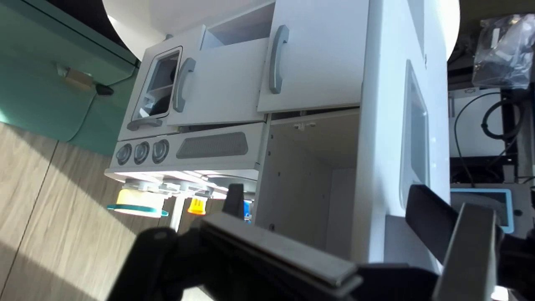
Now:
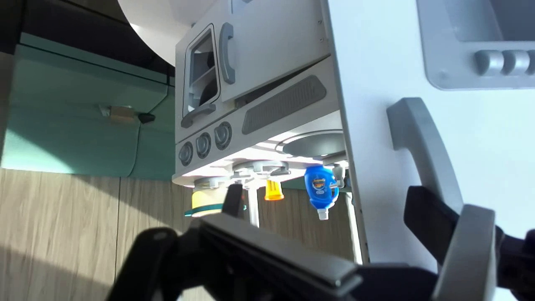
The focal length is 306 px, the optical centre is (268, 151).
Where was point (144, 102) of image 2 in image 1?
[107, 74]
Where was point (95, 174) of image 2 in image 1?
[31, 131]
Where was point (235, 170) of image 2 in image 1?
[164, 182]
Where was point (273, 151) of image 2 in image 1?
[200, 178]
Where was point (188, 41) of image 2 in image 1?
[158, 51]
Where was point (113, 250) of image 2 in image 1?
[27, 212]
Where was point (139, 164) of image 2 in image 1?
[83, 133]
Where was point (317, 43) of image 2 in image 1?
[253, 108]
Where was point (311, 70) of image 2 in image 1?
[242, 128]
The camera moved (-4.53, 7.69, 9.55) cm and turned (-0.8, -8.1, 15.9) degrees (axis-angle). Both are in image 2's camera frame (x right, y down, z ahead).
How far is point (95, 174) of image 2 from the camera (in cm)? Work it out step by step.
In image 1: (31, 131)
Lens distortion: small
Without the rotation = (31, 131) rotated by (0.8, 8.1, -15.9) degrees = (96, 183)
Disparity in y = 183 - 174 = 9 px, too small to triangulate
Depth ≈ 238.2 cm
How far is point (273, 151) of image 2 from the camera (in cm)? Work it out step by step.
In image 1: (200, 178)
Lens distortion: small
Without the rotation = (200, 178) rotated by (0.8, 8.1, -15.9) degrees = (253, 185)
Disparity in y = 185 - 151 = 34 px
Pixels from centre = 185 - 151 = 34 px
Depth = (focal length · move down - pixels from centre · move ahead) / disparity = (306 · 7.69 - 34 · 9.55) / 34 = (2353.14 - 324.7) / 34 = 2028.44 / 34 = 59.7 cm
